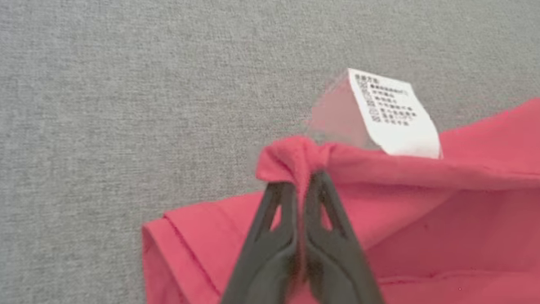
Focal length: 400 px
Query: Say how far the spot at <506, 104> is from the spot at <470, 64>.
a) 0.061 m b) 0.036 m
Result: b
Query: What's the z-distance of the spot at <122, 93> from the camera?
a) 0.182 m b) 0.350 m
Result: a
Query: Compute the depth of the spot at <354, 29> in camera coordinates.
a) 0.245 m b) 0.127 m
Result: a
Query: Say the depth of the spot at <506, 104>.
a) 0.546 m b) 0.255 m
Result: b
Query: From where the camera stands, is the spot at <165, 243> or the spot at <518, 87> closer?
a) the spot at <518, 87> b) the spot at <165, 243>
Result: b
